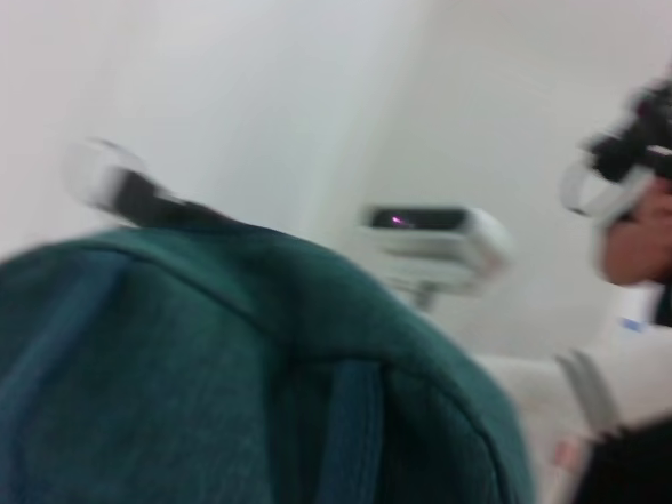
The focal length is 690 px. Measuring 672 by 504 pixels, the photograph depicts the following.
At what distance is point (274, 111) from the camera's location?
1031mm

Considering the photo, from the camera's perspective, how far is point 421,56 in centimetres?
163.1

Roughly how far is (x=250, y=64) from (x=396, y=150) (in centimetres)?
75.4

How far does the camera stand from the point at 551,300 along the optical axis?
1579 mm

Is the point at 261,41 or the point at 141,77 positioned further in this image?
the point at 261,41

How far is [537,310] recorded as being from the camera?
1.577 metres

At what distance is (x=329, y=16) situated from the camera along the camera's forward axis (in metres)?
1.076

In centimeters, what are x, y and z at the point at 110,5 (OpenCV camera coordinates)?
(-20.3, -22.3, 62.9)

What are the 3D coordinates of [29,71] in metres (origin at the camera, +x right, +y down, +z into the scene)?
(-0.252, -0.149, 0.574)

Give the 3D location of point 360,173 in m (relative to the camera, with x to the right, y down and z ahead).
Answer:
(0.055, -0.178, 1.569)

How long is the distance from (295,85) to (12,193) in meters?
0.537

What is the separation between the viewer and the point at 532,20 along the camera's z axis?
1.630 m

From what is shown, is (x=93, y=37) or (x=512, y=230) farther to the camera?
(x=512, y=230)

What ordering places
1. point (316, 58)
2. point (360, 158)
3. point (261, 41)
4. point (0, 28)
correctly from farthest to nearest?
point (360, 158), point (316, 58), point (261, 41), point (0, 28)

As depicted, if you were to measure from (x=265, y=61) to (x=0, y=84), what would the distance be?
443mm

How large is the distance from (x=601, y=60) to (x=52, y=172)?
1352mm

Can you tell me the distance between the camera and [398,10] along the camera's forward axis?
1359mm

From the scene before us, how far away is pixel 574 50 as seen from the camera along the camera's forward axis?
63.74 inches

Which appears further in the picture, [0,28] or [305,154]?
[305,154]

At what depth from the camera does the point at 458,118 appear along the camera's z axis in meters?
1.621

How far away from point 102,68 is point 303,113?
50.7 cm

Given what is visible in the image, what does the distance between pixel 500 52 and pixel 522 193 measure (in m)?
0.336

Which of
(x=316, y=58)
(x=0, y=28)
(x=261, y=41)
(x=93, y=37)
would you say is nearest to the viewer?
(x=0, y=28)
